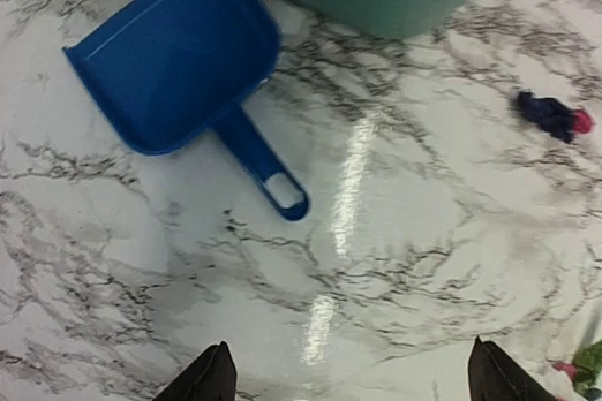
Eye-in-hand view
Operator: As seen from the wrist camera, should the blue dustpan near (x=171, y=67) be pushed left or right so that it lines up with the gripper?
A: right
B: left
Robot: A: right
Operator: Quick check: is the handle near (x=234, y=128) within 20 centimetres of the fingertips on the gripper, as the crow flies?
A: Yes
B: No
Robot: A: Yes
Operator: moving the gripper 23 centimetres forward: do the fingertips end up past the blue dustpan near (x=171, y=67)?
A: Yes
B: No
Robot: A: Yes
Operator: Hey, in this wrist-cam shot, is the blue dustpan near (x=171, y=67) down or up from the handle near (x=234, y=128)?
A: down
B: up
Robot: B: up
